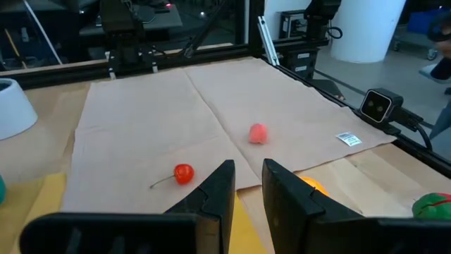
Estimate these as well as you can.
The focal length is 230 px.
Compute the displacement from the fingertips to the green produce @ <433, 205> in the end-effector frame. Right 179 mm, then down 81 mm, then forward 75 mm
